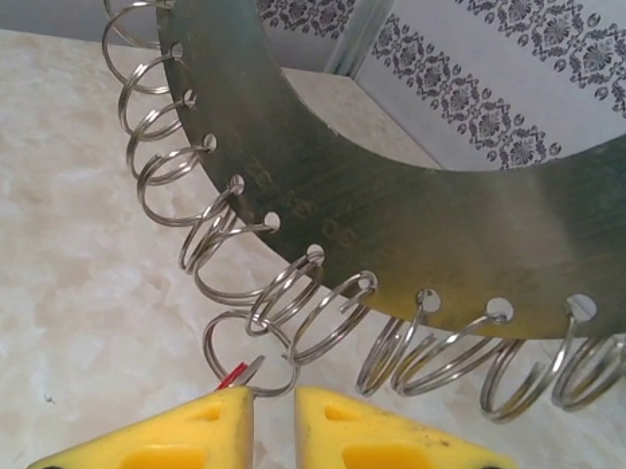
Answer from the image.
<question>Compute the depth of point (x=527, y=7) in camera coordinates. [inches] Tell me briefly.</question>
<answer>Roughly 25.7 inches from the viewpoint.</answer>
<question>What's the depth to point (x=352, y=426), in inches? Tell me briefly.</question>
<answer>3.0 inches from the camera.</answer>
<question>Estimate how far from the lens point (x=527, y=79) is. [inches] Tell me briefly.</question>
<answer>Somewhere near 26.0 inches.</answer>
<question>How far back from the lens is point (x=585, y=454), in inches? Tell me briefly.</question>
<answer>Roughly 16.6 inches.</answer>
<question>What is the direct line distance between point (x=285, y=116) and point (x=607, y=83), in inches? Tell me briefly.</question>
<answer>About 23.9 inches.</answer>
